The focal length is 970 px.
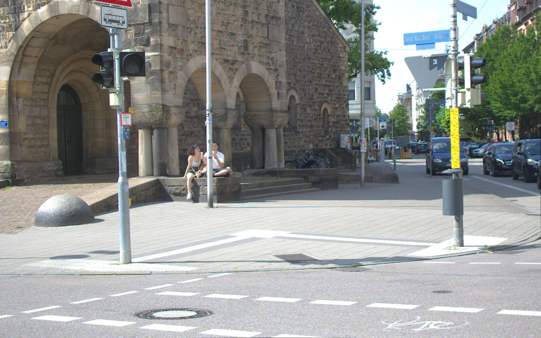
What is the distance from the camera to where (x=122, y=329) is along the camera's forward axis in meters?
8.84

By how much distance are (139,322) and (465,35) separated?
29.8 ft

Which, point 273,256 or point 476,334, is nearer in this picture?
point 476,334

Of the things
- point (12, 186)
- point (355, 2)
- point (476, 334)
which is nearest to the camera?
point (476, 334)

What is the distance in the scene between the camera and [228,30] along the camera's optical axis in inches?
1089

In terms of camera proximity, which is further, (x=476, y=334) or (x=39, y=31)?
(x=39, y=31)

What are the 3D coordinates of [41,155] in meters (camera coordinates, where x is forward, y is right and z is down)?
(28.78, -6.78, -0.30)

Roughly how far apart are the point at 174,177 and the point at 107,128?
780cm

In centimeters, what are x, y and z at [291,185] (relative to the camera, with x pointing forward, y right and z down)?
(2796, 65, 56)

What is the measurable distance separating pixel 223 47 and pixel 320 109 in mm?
21396

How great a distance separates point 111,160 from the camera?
105 feet

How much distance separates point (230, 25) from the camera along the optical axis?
27804 mm

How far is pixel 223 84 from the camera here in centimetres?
2809

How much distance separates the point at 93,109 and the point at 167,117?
7566 millimetres

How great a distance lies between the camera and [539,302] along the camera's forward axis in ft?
32.3

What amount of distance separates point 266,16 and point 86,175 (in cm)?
752

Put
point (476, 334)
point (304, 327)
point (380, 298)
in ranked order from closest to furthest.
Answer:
point (476, 334), point (304, 327), point (380, 298)

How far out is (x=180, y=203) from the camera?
2377 cm

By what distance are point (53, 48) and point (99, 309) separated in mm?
20007

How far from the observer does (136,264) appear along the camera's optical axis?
46.3 feet

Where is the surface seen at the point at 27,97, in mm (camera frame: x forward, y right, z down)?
(28327, -7072, -1976)

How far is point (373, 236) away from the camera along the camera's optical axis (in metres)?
17.2

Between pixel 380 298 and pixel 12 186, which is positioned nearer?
pixel 380 298
